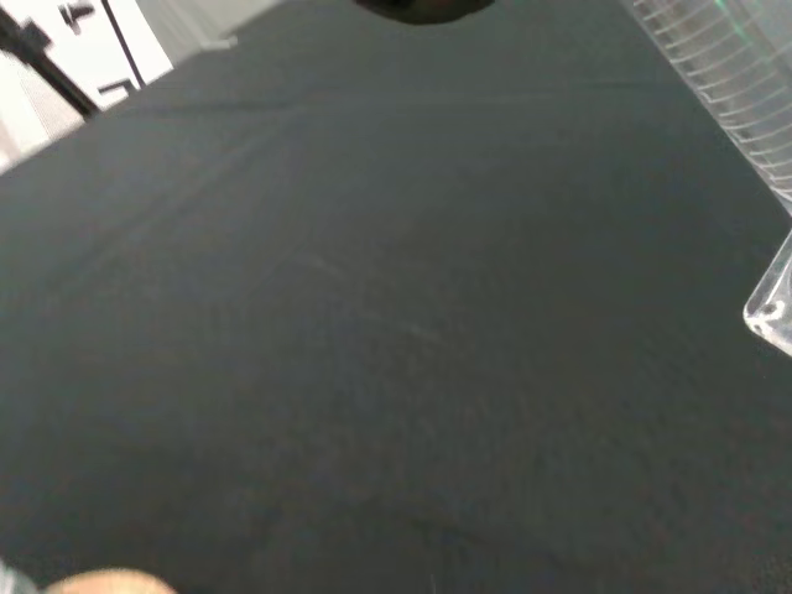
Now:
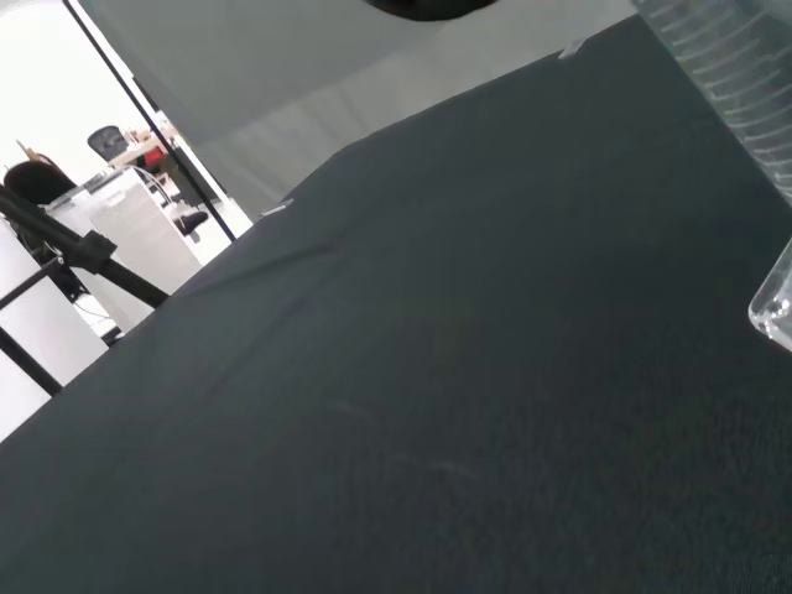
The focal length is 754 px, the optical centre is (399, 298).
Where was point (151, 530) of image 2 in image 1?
[124, 330]
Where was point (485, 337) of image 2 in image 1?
[443, 233]
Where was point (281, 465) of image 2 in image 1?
[253, 300]
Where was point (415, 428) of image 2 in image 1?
[379, 295]
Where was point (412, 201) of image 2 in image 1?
[373, 84]
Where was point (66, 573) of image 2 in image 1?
[35, 351]
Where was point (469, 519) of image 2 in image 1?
[426, 371]
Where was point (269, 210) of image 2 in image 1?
[211, 45]
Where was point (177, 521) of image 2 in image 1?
[151, 327]
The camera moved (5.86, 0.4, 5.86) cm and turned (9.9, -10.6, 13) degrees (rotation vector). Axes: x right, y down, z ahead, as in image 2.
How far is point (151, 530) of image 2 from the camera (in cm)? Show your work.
In image 1: (124, 330)
Lens distortion: small
Without the rotation = (124, 330) rotated by (-9.9, 10.6, -13) degrees = (296, 502)
Disparity in x = 296 - 151 = 145 px
Pixels from centre = 296 - 399 = -103 px
Depth = (focal length * move right - pixels from centre * move ahead) / disparity = (754 * 5.86 - (-103) * 5.86) / 145 = (4418.44 - (-603.58)) / 145 = 5022.02 / 145 = 34.6 cm
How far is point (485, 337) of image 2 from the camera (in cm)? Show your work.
In image 1: (443, 233)
Lens distortion: small
Without the rotation = (443, 233) rotated by (-9.9, 10.6, -13) degrees = (584, 338)
Disparity in x = 584 - 485 = 99 px
Pixels from centre = 584 - 399 = 185 px
Depth = (focal length * move right - pixels from centre * move ahead) / disparity = (754 * 5.86 - 185 * 5.86) / 99 = (4418.44 - 1084.1) / 99 = 3334.34 / 99 = 33.7 cm
